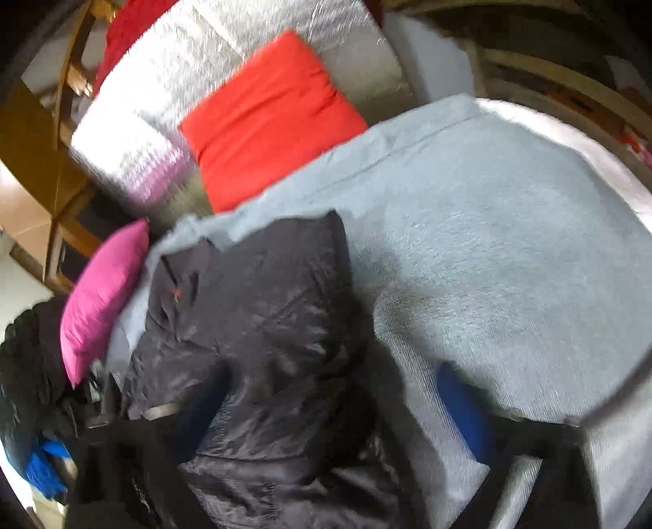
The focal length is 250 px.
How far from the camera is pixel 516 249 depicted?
0.144 metres

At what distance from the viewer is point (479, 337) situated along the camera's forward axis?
0.430 feet

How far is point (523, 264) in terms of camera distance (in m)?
0.135

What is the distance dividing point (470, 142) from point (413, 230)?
15.6 centimetres

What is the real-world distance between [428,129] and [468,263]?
0.764 ft

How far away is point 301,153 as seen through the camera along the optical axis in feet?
1.451

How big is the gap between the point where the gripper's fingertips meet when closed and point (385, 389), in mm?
49

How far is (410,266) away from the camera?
0.597ft

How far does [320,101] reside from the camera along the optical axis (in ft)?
1.385

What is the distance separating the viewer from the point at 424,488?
0.101 metres

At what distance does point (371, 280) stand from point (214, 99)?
63.3 centimetres

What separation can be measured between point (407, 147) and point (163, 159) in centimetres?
73.7

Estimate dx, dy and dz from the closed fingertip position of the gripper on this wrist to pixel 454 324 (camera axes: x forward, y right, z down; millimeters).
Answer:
(14, 79, -12)

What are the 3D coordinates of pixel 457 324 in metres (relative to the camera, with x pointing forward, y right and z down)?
(0.142, 0.081, 0.025)

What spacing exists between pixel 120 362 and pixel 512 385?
2.273 feet

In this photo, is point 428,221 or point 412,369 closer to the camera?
point 412,369

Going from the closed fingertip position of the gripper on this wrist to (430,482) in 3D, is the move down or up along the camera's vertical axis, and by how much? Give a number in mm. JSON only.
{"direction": "down", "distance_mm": 77}

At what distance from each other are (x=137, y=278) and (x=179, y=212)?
0.445 meters

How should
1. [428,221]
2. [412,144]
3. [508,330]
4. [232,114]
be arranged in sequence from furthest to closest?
1. [232,114]
2. [412,144]
3. [428,221]
4. [508,330]

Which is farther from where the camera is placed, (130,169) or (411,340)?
(130,169)

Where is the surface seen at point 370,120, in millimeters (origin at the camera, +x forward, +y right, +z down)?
(597, 119, -474)

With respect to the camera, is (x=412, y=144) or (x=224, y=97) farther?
(x=224, y=97)

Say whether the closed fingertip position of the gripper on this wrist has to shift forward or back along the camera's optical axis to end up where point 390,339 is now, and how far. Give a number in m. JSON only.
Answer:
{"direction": "forward", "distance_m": 0.031}

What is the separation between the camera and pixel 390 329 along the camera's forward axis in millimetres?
163

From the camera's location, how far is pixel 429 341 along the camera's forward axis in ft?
0.478

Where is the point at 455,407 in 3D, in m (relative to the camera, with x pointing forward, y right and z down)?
(0.102, 0.063, 0.060)

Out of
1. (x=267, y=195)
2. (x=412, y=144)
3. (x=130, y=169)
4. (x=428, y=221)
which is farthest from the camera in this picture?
(x=130, y=169)
